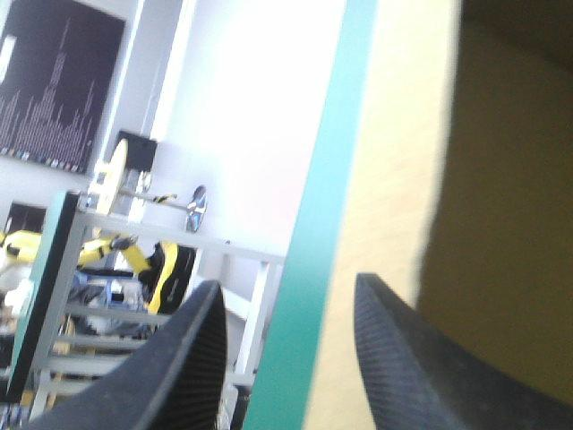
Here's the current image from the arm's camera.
- Which one's nearer, the spot at <521, 315> or the spot at <95, 65>?
- the spot at <521, 315>
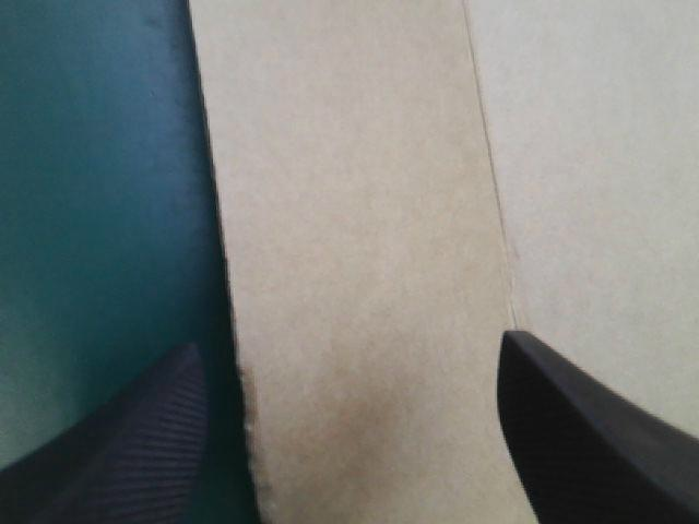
- Which one's nearer, the spot at <563, 334> or the spot at <115, 234>?
- the spot at <115, 234>
